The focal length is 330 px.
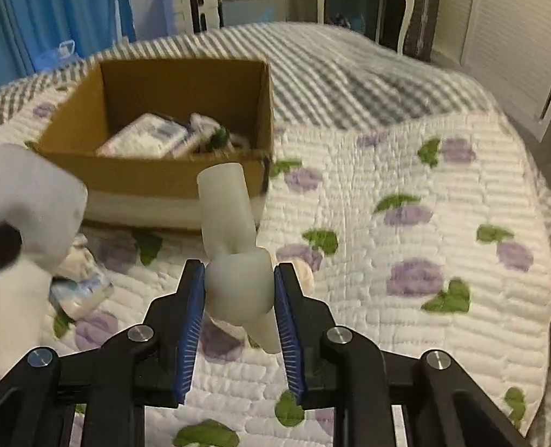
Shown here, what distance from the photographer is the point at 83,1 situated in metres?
1.52

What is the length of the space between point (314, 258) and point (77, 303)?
22.5 cm

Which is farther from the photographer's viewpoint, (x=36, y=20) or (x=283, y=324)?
(x=36, y=20)

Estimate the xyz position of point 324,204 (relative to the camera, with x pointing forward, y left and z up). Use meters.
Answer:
(0.374, -0.055, 0.021)

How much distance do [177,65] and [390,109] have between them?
0.970 feet

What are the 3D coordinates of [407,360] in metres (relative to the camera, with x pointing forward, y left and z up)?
(0.078, -0.035, -0.037)

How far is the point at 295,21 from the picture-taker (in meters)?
1.90

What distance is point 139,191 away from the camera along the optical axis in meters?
0.27

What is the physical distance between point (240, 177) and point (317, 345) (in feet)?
0.24

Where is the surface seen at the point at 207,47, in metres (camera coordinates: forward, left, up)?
(0.603, 0.135, 0.359)

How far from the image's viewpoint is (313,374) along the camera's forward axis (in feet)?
0.24

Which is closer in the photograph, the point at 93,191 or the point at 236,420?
the point at 236,420

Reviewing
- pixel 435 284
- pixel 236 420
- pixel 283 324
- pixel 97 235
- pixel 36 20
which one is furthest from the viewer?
pixel 36 20

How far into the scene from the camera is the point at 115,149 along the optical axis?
31.5cm

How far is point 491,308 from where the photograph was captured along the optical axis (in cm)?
21.6

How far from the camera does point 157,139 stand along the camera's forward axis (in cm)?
33.0

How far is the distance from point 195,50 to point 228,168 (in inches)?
22.76

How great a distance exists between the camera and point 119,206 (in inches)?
11.25

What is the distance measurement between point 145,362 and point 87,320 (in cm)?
23.5

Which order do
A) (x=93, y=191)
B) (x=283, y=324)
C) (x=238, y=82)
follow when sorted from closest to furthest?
(x=283, y=324)
(x=93, y=191)
(x=238, y=82)

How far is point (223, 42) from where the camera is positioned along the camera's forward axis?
2.023 ft

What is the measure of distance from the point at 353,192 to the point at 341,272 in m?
0.12

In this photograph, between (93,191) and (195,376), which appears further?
(93,191)
